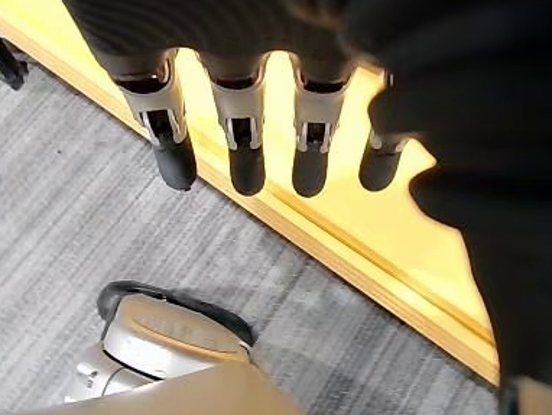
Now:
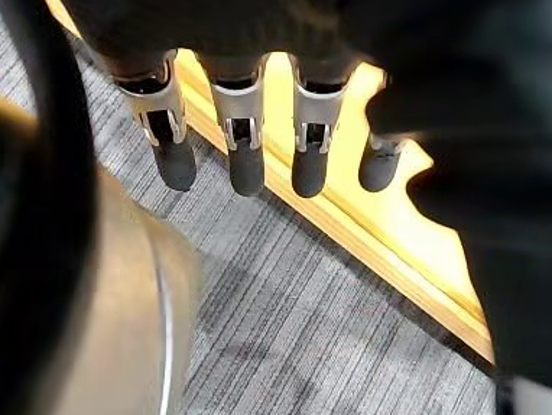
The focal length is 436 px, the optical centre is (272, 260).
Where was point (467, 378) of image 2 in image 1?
out of view
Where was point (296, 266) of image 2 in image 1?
[411, 378]
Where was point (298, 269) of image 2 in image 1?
[413, 381]
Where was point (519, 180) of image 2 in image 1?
on the gripper
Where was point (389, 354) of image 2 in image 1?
out of view
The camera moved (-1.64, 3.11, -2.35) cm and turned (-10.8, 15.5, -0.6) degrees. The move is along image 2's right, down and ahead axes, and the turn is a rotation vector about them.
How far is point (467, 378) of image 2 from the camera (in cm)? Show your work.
Same point in image 1: out of view, so can't triangulate
Depth by eye ≈ 69.0 cm
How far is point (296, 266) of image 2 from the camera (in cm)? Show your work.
Same point in image 1: (411, 378)
Lens distortion: small
With the camera's turn undone = (411, 378) rotated by (10.8, -15.5, 0.6) degrees = (285, 290)
Parallax in y = 290 - 266 = 24 px
Pixels from centre = 290 - 260 = 30 px
Depth = (focal length × move down - pixels from centre × move ahead) / parallax = (436 × 3.11 - 30 × (-2.35)) / 24 = (1355.96 - (-70.5)) / 24 = 1426.46 / 24 = 59.4 cm
